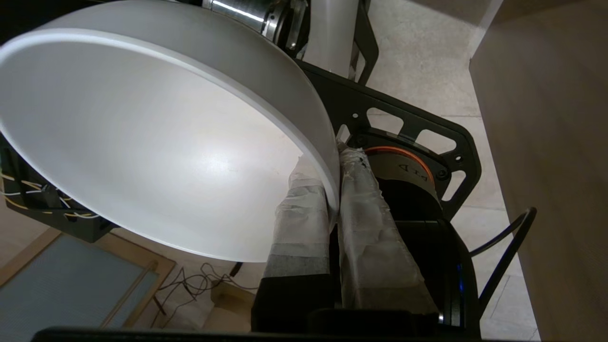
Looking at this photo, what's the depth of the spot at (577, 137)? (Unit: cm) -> About 30.3 cm.
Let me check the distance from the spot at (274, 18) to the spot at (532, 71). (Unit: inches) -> Best guess: 19.6 in.
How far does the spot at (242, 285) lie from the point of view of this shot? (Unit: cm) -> About 167.2 cm from the camera.
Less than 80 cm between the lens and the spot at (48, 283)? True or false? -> False
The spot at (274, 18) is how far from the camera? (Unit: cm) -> Looks like 66.9 cm.
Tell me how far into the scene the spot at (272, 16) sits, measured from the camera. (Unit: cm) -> 66.9 cm or so.
